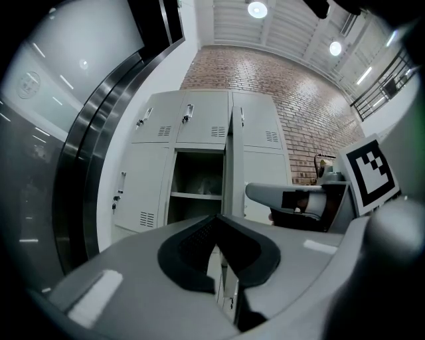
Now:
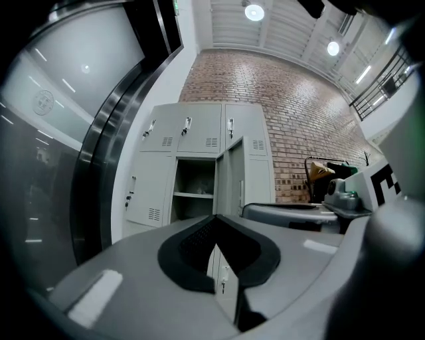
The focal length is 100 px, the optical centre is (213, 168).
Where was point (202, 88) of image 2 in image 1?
[203, 81]
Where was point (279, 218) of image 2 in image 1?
on the gripper
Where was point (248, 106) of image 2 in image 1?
[258, 96]
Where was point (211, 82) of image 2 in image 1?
[213, 76]
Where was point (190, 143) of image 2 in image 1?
[193, 133]
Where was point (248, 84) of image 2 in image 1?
[252, 78]
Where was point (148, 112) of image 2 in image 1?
[143, 102]
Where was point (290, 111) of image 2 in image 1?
[295, 107]
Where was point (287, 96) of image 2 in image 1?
[291, 93]
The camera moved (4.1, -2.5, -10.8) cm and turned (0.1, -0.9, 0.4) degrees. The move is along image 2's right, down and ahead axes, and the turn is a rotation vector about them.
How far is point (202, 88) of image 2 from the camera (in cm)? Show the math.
In image 1: (203, 81)
Lens distortion: too large to triangulate
Depth by eye ≈ 133.4 cm
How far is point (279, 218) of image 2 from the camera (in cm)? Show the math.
In image 1: it moves with the camera, so can't triangulate
Depth by eye ≈ 7.6 cm
